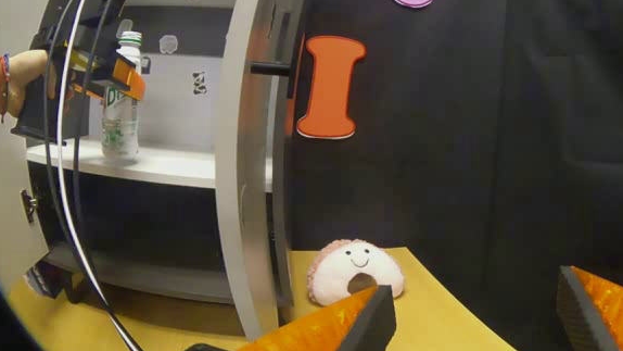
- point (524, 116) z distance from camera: 0.894 m.
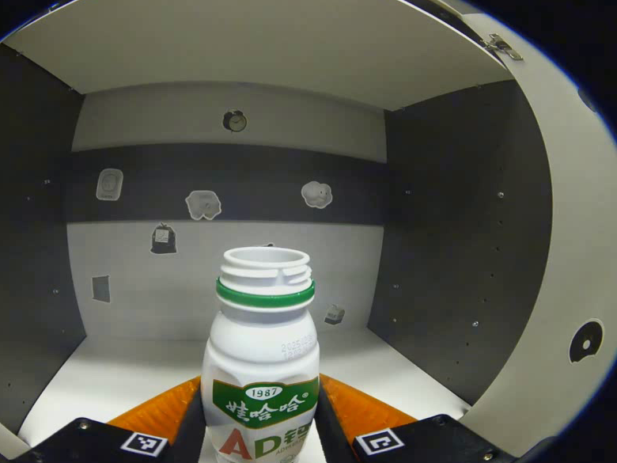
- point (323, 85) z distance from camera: 0.332 m.
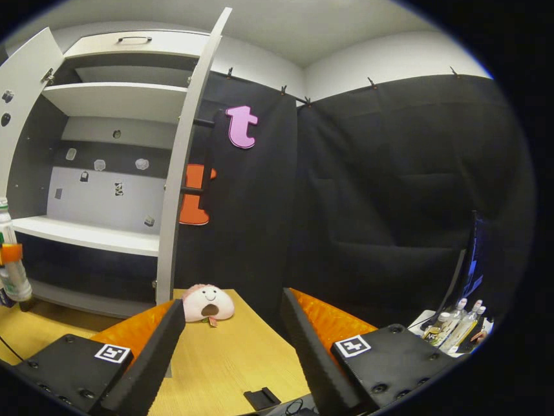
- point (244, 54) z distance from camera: 1.398 m.
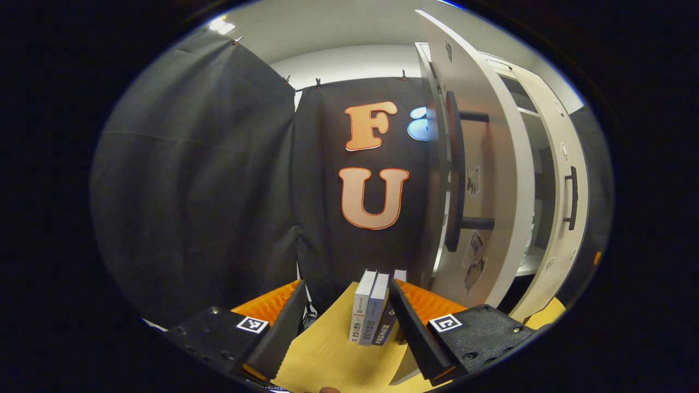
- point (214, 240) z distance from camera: 0.438 m.
